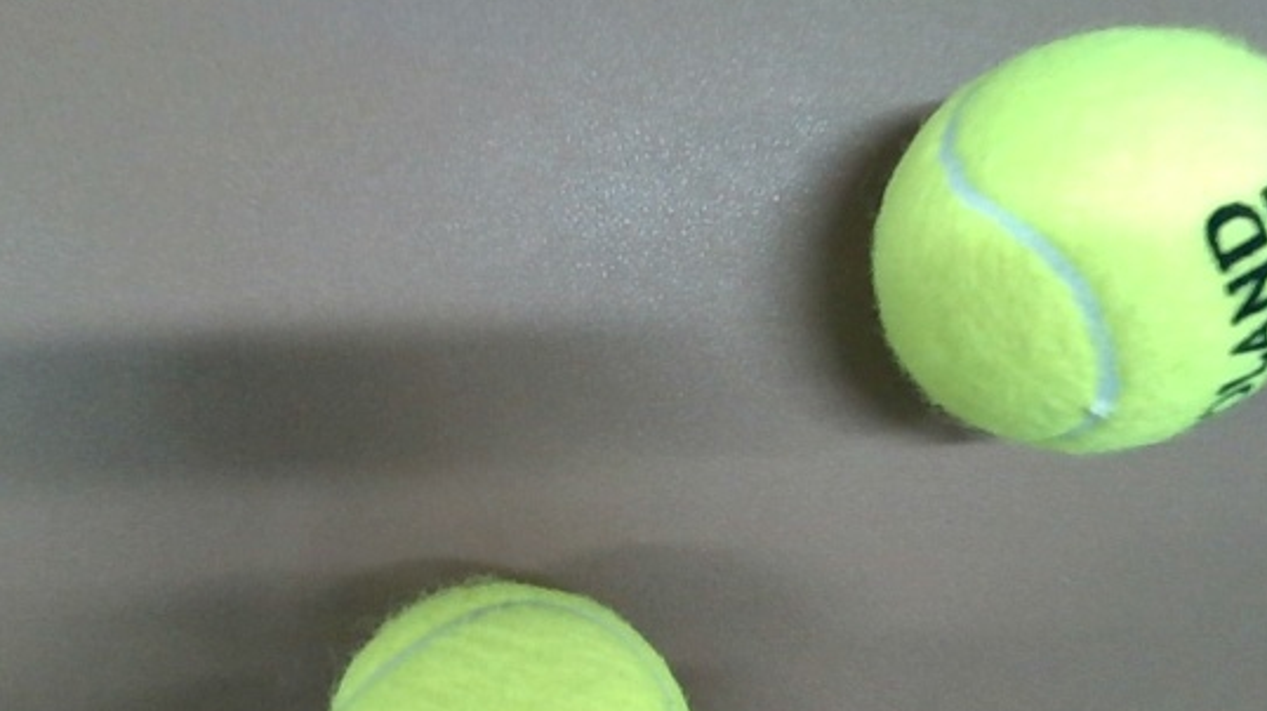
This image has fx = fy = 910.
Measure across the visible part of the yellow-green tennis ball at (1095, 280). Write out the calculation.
Actual size ≈ 6.4 cm
Opposite edges: (1095, 31), (1095, 450)
Size in the image = 450 − 31 = 419 px
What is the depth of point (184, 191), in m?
0.174
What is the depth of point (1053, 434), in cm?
14.5
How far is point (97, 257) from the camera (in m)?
0.175
